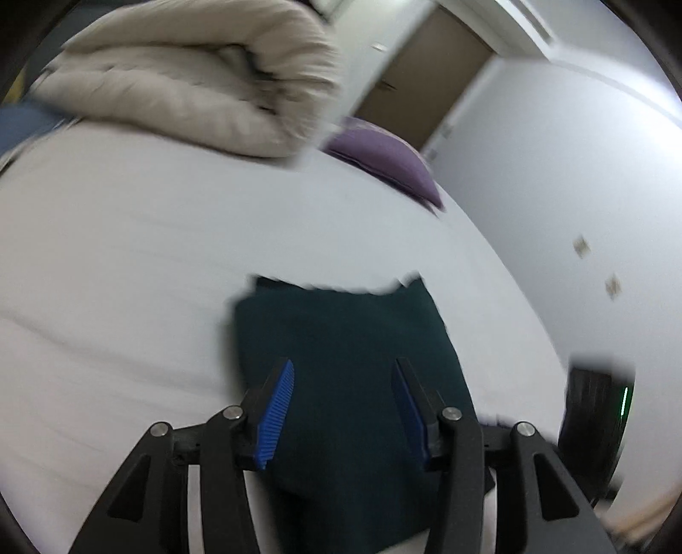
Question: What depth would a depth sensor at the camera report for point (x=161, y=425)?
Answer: It's roughly 6.7 centimetres from the lens.

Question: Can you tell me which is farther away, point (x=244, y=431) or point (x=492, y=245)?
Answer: Point (x=492, y=245) is further away.

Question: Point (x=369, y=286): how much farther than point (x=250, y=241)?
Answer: By about 6.0 centimetres.

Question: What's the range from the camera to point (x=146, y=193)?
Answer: Its depth is about 25.8 centimetres.

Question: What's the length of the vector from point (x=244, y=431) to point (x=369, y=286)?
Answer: Close to 29.9 centimetres.

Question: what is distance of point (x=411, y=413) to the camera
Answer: Roughly 9.1 centimetres.

